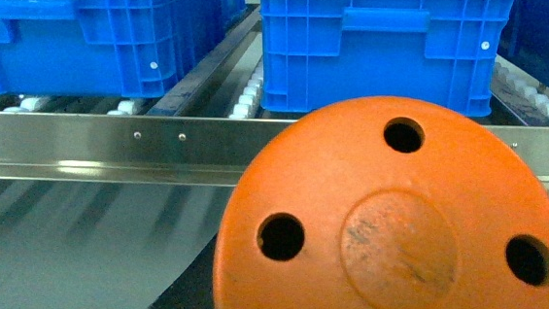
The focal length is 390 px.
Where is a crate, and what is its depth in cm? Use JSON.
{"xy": [350, 33], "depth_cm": 49.1}
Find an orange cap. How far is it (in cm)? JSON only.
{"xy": [386, 213], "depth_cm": 6.8}
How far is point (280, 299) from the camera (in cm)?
6.4
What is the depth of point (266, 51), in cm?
50.9
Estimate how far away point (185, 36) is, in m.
0.65
